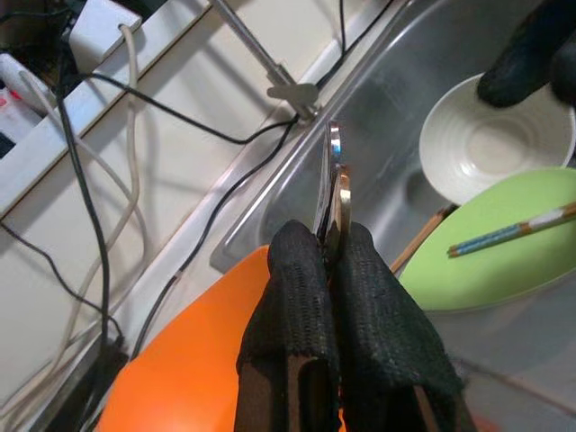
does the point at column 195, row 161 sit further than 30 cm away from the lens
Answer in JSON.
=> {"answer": true}
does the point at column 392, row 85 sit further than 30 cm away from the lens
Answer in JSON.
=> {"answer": true}
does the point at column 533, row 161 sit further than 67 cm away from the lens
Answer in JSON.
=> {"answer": false}
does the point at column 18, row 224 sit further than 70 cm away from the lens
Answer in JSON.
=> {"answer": false}
